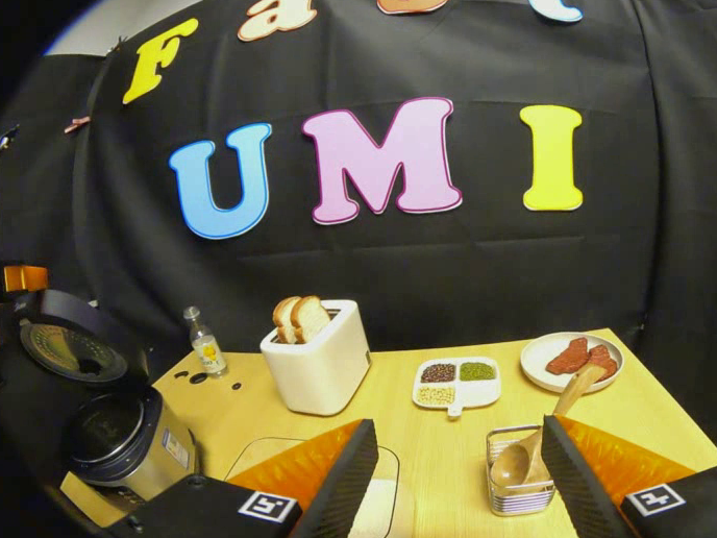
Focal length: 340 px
distant one of the wooden spoon at (529, 446), the chopstick holder at (518, 489): the wooden spoon
distant one of the point at (376, 261), the point at (647, 420): the point at (376, 261)
distant one of the point at (454, 465), the point at (690, 293): the point at (690, 293)
distant one of the point at (316, 387), the point at (433, 267): the point at (433, 267)
the point at (525, 35) camera distance: 24 inches
the chopstick holder at (518, 489) to the wooden spoon at (529, 446) dist: 2 inches
